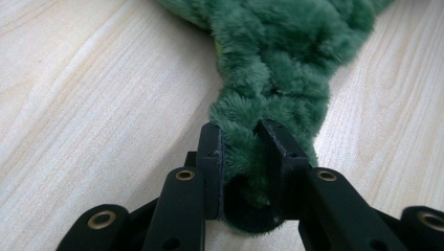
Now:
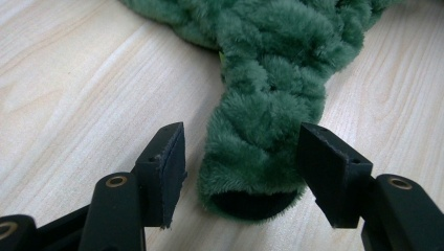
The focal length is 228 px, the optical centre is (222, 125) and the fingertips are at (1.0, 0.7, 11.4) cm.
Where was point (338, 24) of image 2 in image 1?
[346, 5]
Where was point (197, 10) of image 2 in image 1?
out of view
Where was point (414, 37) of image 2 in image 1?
[422, 15]
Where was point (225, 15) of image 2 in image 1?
out of view
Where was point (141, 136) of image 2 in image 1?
[125, 131]
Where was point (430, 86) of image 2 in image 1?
[439, 69]
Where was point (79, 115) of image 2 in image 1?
[53, 109]
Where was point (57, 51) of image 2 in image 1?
[24, 37]
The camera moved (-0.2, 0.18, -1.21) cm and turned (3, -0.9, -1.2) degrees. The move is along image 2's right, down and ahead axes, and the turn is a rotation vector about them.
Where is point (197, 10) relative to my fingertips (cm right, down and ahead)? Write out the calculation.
Match in image 1: out of view, so can't triangulate
Estimated depth ≈ 13.0 cm
Right of the camera = (x - centre x) * depth / focal length = (197 - 222) * 13.0 / 228 = -1.4 cm
Down from the camera = (y - centre y) * depth / focal length = (10 - 125) * 13.0 / 228 = -6.6 cm
From the fingertips = (right, down, depth) - fingertips = (-1.4, -6.6, 13.0) - (1.0, 0.7, 11.4) = (-2.4, -7.3, 1.6) cm
Between the fingers? no
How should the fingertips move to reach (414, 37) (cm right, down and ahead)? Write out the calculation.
Match in image 1: (422, 15)
Lens distortion: small
Corrected for the turn = (422, 15) rotated by (-3, 0.9, 1.2) degrees = (426, 32)
Disparity in x = 426 - 414 = 12 px
Pixels from centre = 426 - 222 = 204 px
Depth = (focal length * move right - pixels from centre * move ahead) / disparity = (228 * (-0.2) - 204 * (-1.21)) / 12 = (-45.6 - (-246.84)) / 12 = 201.24 / 12 = 16.8 cm
Right of the camera ≈ 14.3 cm
Down from the camera ≈ -6.6 cm
From the fingertips = (right, down, depth) - fingertips = (14.3, -6.6, 16.8) - (1.0, 0.7, 11.4) = (13.3, -7.3, 5.4) cm
Between the fingers? no
